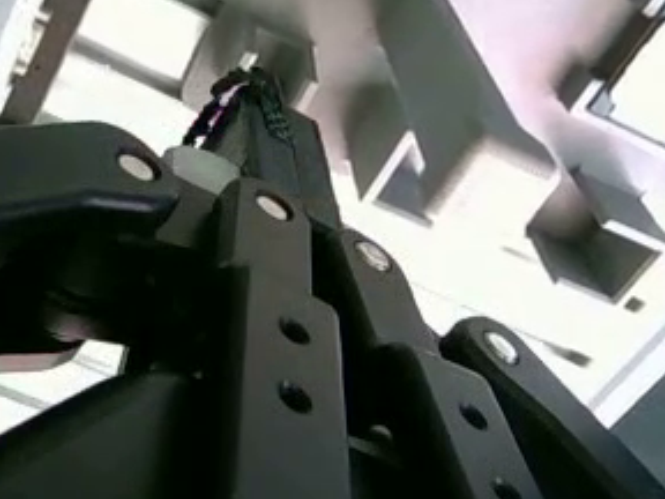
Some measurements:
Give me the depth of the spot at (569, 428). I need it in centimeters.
11.8 centimeters
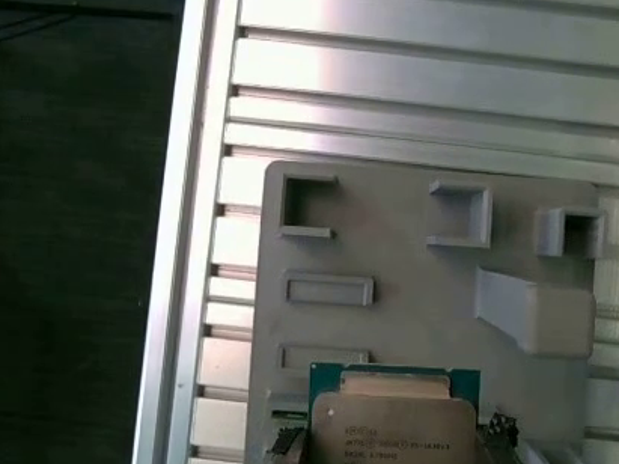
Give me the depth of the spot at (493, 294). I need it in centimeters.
34.0 centimeters
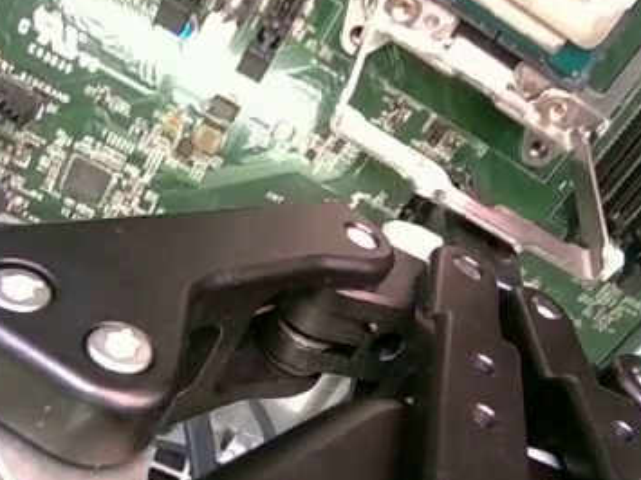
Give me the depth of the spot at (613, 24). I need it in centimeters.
16.6 centimeters
